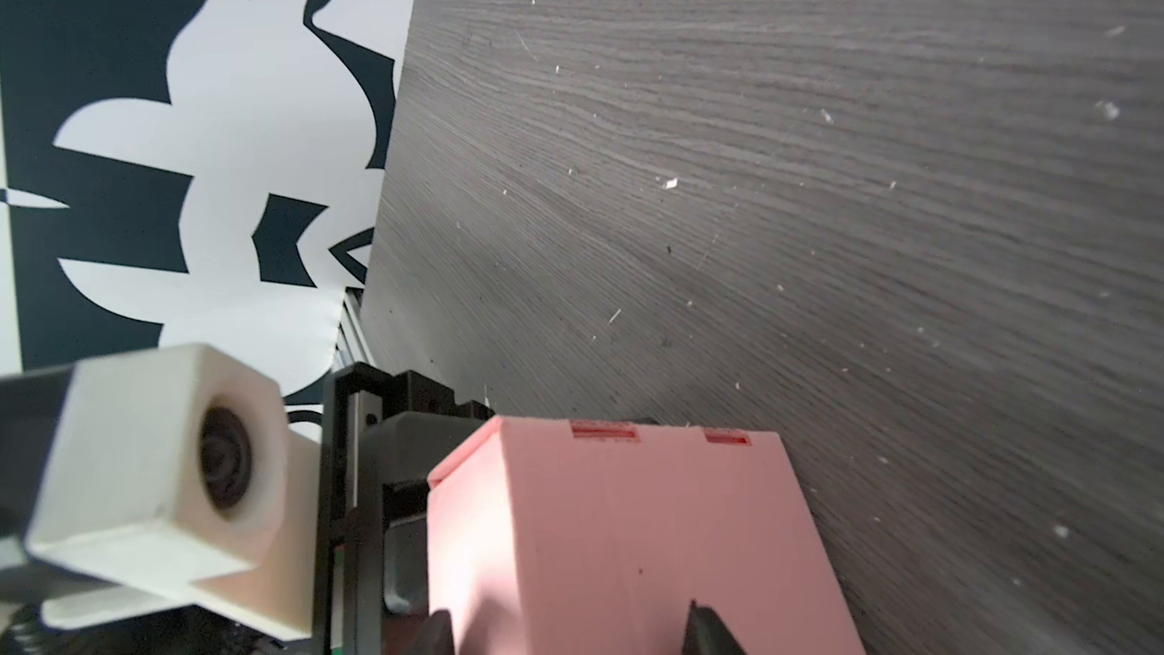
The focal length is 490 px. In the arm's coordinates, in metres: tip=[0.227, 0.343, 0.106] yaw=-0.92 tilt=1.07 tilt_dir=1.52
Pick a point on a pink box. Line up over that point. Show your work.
Pink box: pixel (591, 523)
Going straight down, the gripper lands at: (566, 633)
Error right in the image ~ 0.001 m
Error up in the image ~ 0.018 m
Image right, in the arm's axes = (cos(yaw), sin(yaw)) = (cos(-0.92), sin(-0.92)) = (0.606, -0.796)
Image up, in the arm's axes = (-sin(yaw), cos(yaw)) = (0.796, 0.606)
Move = error right * image right + error up * image up = 0.001 * (0.606, -0.796) + 0.018 * (0.796, 0.606) = (0.015, 0.010) m
New position = tip + move = (0.227, 0.343) + (0.015, 0.010) = (0.242, 0.353) m
Distance to move = sqrt(0.015**2 + 0.010**2) = 0.018 m
Already lined up (within 0.02 m)? 0.018 < 0.02, so yes
